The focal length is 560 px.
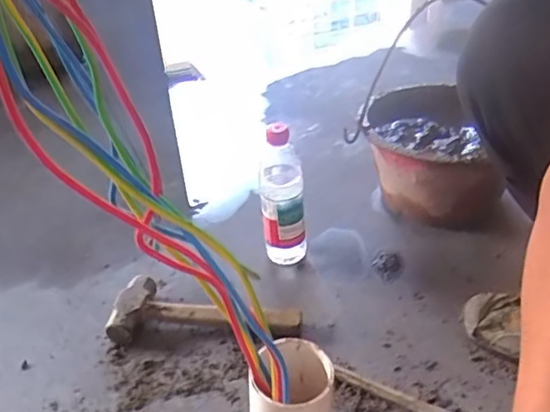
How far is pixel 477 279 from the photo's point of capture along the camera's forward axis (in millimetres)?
806

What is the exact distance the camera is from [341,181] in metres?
1.059

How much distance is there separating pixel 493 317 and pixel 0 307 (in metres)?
0.695

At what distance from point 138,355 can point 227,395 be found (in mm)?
141

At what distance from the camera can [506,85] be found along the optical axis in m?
0.475

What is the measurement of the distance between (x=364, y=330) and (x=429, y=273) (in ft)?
0.494

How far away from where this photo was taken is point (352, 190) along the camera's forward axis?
103.4cm

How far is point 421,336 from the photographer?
0.732 m

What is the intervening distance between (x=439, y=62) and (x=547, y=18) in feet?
3.434

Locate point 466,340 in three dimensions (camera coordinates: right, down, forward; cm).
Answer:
(24.7, 17.3, 72.3)

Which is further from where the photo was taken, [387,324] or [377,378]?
[387,324]

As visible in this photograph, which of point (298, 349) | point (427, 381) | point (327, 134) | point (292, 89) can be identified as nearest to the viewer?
point (298, 349)

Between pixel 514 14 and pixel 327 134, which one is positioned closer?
pixel 514 14

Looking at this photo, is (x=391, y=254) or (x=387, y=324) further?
(x=391, y=254)

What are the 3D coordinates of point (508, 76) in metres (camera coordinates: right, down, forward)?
(0.198, -0.110, 0.471)

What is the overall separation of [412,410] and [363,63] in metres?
1.024

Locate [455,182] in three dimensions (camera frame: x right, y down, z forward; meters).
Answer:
(0.275, -0.036, 0.852)

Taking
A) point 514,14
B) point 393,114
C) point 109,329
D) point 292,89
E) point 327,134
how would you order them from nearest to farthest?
point 514,14
point 109,329
point 393,114
point 327,134
point 292,89

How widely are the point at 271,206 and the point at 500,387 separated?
0.373 meters

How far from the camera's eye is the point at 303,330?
0.747 metres

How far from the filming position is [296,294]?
806mm

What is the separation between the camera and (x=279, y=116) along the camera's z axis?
1.283 meters

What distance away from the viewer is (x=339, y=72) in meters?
1.445
